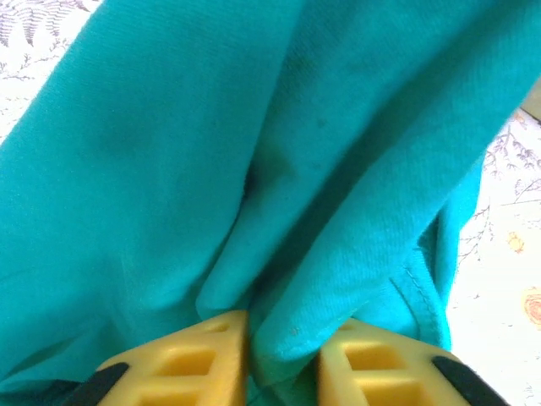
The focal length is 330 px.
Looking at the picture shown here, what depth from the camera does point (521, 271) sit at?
262 millimetres

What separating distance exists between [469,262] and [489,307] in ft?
0.114

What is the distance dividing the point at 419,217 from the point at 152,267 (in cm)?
8.2

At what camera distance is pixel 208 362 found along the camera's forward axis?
0.228 ft

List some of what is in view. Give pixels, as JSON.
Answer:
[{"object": "t-shirt", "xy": [279, 169]}]

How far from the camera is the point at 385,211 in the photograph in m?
0.062

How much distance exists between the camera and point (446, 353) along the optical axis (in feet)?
0.219

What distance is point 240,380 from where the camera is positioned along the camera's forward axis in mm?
68

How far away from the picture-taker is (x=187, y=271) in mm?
102

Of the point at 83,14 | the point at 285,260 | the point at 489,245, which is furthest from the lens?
the point at 83,14

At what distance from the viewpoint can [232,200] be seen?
0.090 meters

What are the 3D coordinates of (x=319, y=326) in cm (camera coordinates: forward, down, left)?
(6.8, 2.6, -1.0)

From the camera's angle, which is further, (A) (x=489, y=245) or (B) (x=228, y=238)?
(A) (x=489, y=245)

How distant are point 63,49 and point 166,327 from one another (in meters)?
0.289

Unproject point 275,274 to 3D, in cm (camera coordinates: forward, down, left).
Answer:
(9.0, 1.9, 0.0)

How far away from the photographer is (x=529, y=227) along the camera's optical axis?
0.937 ft

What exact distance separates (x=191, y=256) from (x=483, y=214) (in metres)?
0.277

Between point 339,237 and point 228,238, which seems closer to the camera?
point 339,237
